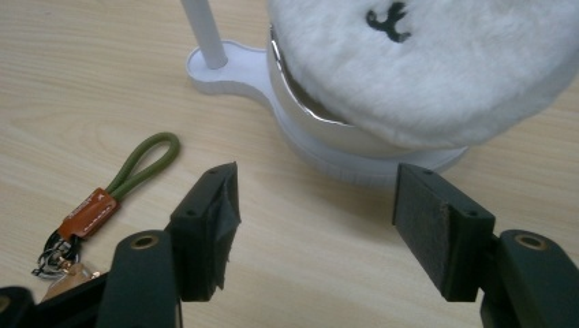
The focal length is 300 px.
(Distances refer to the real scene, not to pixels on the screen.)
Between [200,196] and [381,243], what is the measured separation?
0.15 meters

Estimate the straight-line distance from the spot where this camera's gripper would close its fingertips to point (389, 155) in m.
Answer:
0.07

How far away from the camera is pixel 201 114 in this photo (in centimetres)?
25.8

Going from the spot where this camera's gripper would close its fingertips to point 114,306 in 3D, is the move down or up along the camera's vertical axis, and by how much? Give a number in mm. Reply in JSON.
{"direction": "down", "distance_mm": 18}

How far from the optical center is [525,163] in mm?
212

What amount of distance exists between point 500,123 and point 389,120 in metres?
0.04

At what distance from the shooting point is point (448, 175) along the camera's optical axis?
0.21 meters

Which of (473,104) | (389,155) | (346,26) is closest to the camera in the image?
(473,104)

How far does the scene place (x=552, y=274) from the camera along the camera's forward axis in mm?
56

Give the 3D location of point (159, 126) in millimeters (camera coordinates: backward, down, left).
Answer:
(-256, -32, 112)

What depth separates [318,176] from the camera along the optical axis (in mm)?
220

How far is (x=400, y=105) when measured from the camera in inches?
5.12

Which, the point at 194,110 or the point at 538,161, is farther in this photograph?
the point at 194,110

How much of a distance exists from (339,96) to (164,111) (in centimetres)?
18.0

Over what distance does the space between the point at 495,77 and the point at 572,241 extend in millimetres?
144

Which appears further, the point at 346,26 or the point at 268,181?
the point at 268,181

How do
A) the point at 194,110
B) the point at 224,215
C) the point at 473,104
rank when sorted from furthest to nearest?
the point at 194,110
the point at 473,104
the point at 224,215

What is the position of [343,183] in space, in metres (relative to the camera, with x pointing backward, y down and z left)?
(-0.215, 0.014, -0.039)

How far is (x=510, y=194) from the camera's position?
0.20 m

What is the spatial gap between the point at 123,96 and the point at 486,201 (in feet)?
1.03

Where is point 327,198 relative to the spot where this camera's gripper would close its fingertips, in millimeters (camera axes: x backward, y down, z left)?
(-98, 18, -18)

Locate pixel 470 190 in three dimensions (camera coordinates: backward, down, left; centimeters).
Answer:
(-20.6, 1.9, -12.6)

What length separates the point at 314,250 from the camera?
19.3 cm

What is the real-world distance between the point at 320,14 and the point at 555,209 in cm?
19.7

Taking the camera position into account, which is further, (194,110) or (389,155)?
(194,110)

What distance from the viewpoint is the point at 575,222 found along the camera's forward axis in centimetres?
19.0

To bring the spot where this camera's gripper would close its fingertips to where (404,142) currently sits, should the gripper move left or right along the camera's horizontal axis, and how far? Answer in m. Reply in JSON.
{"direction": "right", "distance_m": 0.044}
